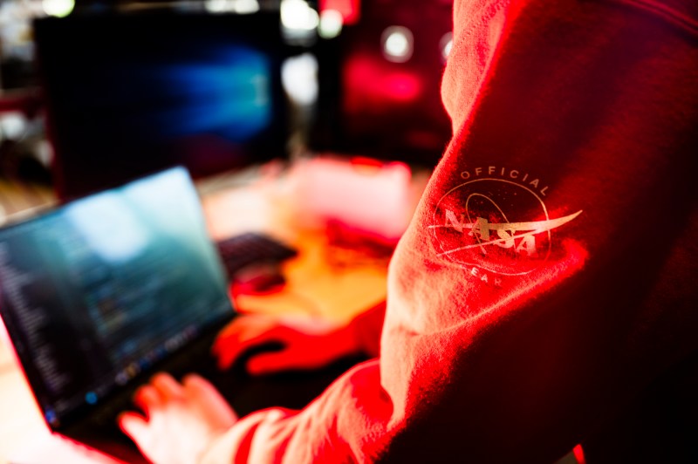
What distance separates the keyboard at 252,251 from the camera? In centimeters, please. Approximately 162.3 cm
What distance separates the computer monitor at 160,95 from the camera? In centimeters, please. Approximately 149.8 cm
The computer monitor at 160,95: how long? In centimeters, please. Approximately 46.4 cm
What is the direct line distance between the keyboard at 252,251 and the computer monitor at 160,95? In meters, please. Approximately 0.377 m
